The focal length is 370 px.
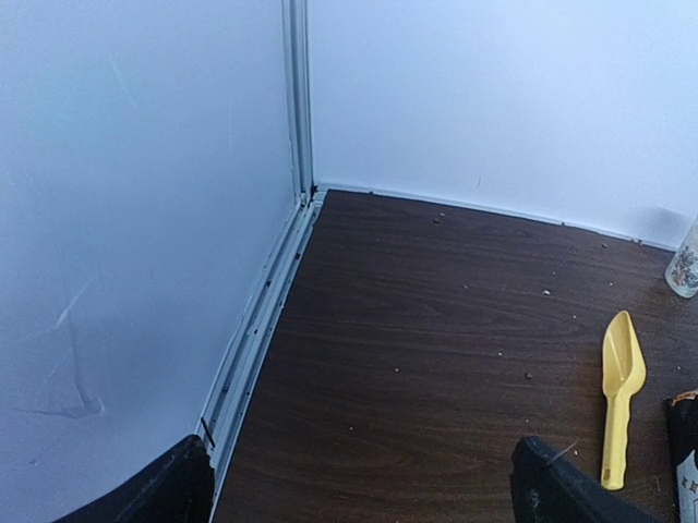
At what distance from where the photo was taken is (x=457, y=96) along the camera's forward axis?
511mm

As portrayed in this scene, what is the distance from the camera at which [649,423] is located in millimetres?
338

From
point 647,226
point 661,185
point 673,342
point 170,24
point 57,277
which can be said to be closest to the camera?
point 57,277

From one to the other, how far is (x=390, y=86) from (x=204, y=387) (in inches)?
19.68

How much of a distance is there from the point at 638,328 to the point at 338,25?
2.107 feet

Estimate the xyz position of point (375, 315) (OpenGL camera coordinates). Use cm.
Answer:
(2.2, -5.3, -45.2)

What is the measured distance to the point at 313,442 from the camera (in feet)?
1.11

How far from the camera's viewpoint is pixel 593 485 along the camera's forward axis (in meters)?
0.06

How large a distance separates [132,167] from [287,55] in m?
0.35

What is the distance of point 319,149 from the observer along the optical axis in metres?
0.62

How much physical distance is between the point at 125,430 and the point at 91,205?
0.19 meters

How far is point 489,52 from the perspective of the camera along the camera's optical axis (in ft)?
1.48

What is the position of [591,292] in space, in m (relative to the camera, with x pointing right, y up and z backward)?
(0.361, -0.031, -0.488)

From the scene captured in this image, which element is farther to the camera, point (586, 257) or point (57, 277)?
point (586, 257)

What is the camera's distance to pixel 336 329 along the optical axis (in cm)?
43.5

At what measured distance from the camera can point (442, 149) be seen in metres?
0.58

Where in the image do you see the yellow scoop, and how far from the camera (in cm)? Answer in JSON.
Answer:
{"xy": [622, 381], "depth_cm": 33.9}

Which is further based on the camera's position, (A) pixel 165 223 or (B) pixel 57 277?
(A) pixel 165 223
